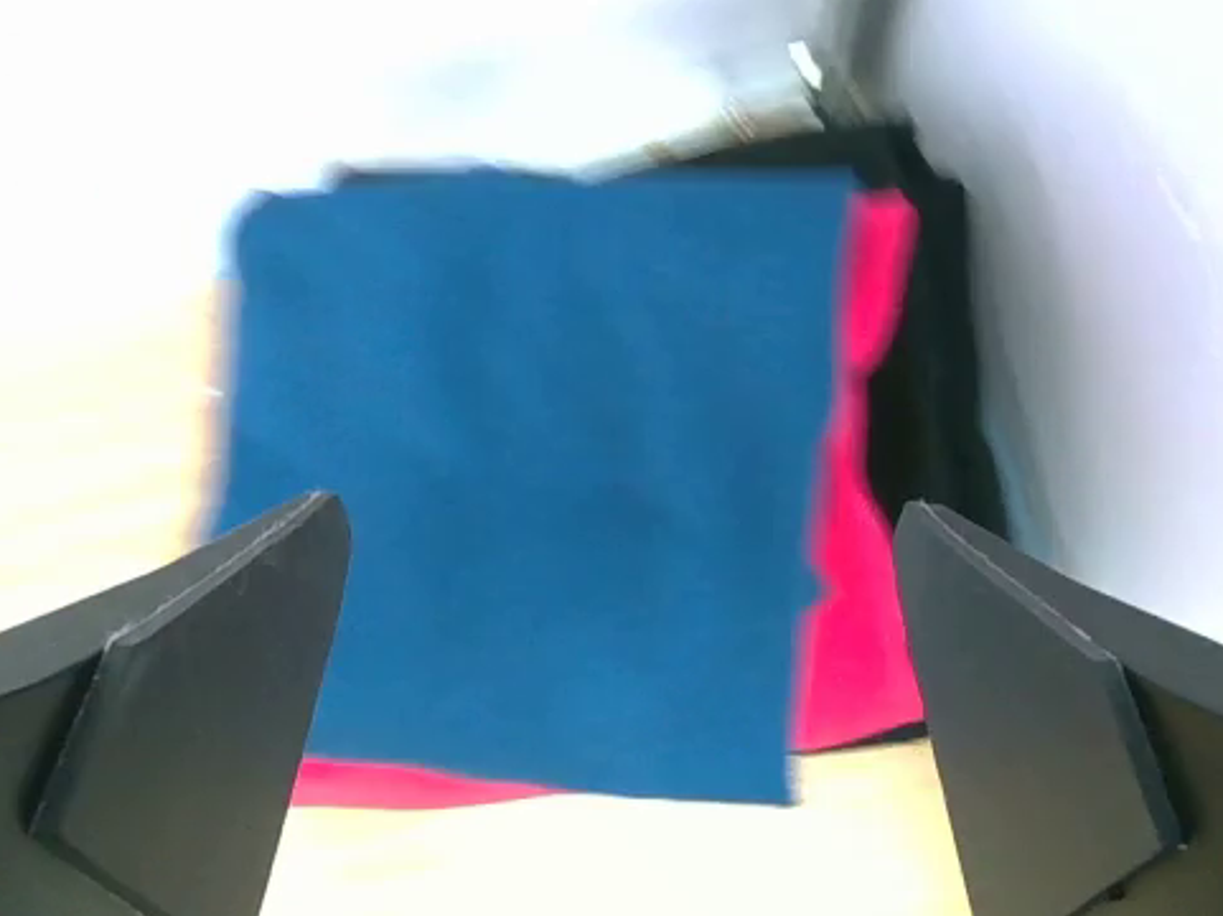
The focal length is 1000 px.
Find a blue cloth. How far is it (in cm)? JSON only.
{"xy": [558, 388], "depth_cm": 33.6}
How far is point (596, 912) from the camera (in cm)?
41.6
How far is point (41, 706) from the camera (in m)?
0.073
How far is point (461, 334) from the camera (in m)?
0.343
